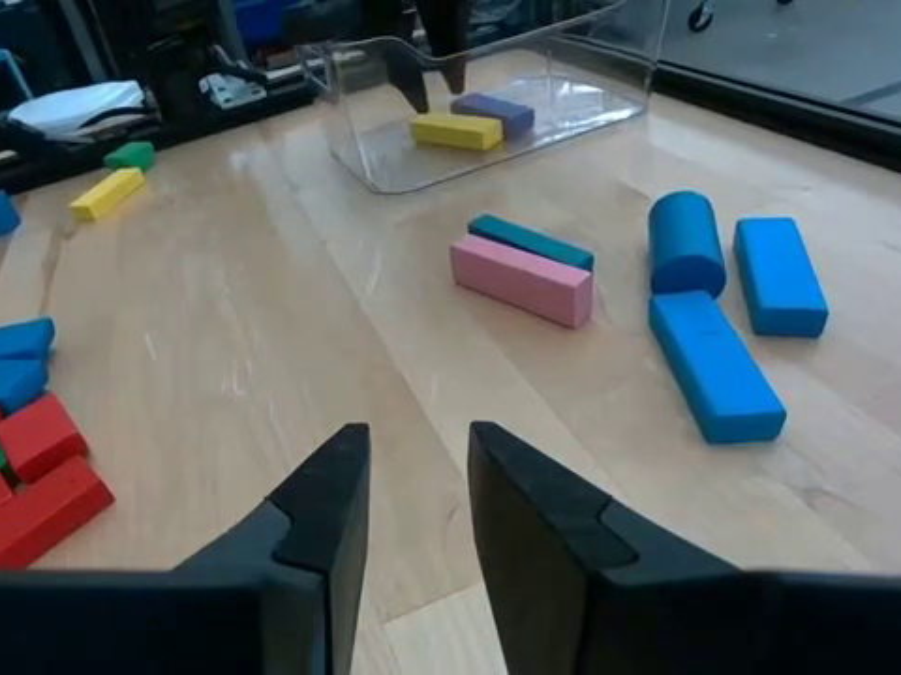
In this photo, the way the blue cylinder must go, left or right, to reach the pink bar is left.
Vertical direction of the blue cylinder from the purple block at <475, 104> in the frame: down
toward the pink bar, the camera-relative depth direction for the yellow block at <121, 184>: closer
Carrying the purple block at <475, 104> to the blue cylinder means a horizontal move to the right in the frame.
